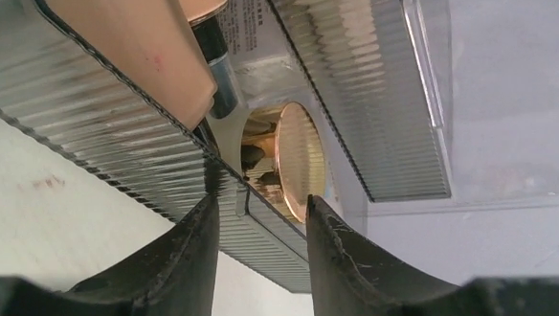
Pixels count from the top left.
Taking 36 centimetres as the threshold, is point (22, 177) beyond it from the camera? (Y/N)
N
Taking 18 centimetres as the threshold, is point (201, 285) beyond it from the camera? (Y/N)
N
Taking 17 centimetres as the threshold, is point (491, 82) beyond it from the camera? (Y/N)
Y
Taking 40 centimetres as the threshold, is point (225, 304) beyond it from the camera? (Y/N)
N
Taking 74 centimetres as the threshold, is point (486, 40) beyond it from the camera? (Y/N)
N
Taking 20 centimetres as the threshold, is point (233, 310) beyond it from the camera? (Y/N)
Y
